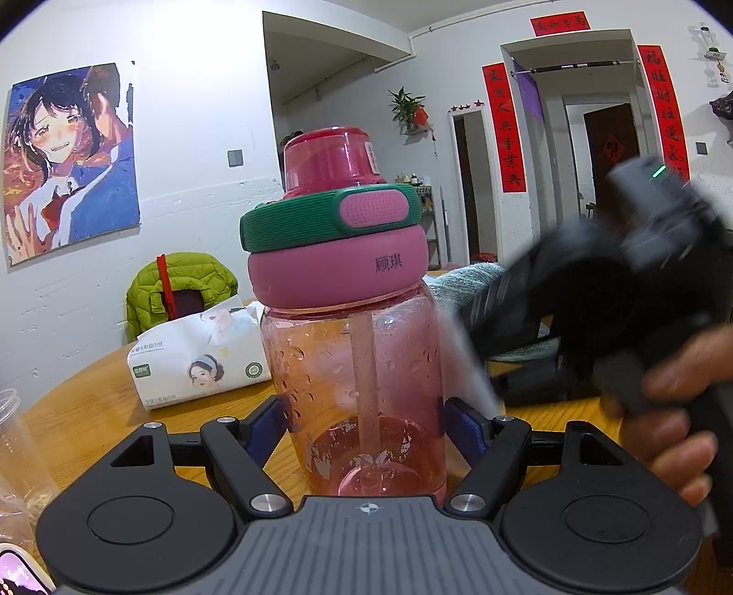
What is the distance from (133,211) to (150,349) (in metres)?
1.35

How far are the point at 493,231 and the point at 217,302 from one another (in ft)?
7.70

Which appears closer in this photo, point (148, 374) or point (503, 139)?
point (148, 374)

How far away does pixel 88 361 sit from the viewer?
112.8 centimetres

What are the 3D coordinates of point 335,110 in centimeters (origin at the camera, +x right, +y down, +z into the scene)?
(-39.5, -234.5, 326.3)

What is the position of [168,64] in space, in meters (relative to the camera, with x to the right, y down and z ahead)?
(-1.042, -1.320, 1.140)

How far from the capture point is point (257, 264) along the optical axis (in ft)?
0.34

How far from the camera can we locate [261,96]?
1.59 meters

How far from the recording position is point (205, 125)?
139.7 cm

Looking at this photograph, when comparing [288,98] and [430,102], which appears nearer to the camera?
[430,102]

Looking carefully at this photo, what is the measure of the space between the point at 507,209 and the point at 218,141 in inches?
86.53

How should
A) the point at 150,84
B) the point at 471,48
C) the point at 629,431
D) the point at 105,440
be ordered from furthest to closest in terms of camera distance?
the point at 471,48
the point at 150,84
the point at 105,440
the point at 629,431

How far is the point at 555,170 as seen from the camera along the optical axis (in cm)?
311.3

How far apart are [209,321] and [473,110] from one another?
2.91m

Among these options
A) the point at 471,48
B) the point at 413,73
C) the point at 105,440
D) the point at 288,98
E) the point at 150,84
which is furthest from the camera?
the point at 288,98

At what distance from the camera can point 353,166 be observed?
0.10 m

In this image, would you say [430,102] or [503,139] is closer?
[503,139]

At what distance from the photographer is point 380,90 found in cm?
285.4

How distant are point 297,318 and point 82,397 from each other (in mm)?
500

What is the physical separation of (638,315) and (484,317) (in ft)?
0.22

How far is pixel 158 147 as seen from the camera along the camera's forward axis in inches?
49.05

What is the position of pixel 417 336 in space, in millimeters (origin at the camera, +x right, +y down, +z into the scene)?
(16, 5, 113)

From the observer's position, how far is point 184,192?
1397mm
